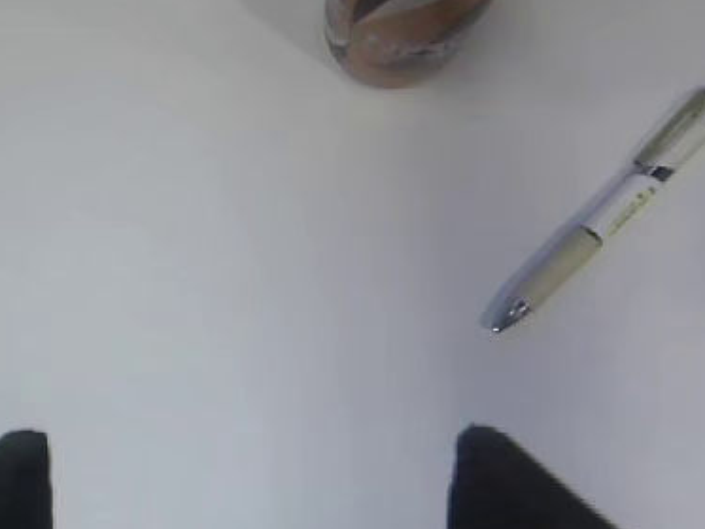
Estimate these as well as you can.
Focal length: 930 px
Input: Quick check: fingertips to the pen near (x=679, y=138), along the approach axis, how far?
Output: Roughly 26.6 cm.
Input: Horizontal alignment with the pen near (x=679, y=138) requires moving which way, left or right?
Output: Right.
